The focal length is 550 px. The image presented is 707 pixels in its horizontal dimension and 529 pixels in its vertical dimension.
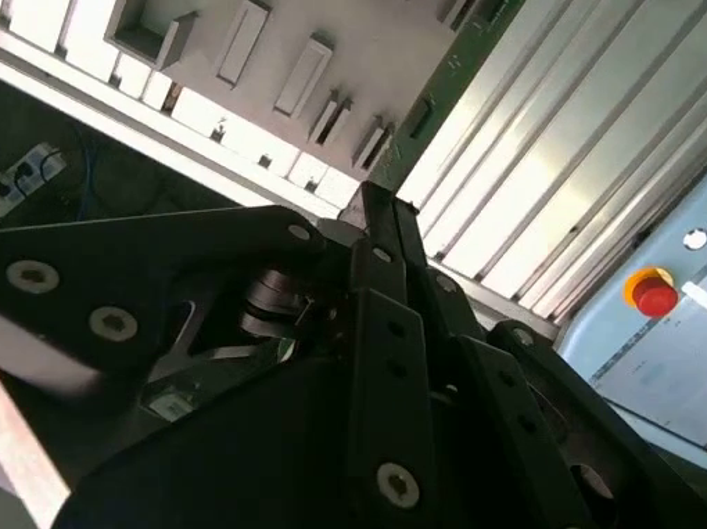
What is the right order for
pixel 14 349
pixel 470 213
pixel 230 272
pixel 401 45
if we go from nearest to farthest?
pixel 14 349 < pixel 230 272 < pixel 401 45 < pixel 470 213

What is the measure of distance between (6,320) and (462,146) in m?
0.374

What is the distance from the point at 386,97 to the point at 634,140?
7.32 inches

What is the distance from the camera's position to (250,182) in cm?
42.8

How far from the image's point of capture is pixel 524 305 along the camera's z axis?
0.476 meters

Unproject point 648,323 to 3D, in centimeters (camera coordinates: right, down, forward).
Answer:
(23.6, 4.7, 44.3)

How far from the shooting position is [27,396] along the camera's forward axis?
0.230ft

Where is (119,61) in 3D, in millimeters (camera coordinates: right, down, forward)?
(-165, -143, 380)

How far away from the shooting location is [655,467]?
0.098m

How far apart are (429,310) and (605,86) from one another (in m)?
0.333

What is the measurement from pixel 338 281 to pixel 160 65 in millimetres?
273

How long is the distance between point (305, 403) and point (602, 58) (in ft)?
1.239

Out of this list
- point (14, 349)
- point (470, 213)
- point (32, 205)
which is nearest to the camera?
point (14, 349)

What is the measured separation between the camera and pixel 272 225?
0.373 feet

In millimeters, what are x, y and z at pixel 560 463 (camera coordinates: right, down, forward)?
(31, 30, 82)

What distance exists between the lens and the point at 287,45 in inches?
14.23

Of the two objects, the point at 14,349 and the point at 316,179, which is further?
the point at 316,179

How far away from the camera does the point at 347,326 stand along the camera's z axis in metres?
0.097

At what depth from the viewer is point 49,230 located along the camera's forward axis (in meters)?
0.082

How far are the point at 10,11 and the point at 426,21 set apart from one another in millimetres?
282

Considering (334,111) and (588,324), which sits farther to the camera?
(588,324)

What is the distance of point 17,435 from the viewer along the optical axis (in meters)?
0.069

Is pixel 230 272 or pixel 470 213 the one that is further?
pixel 470 213
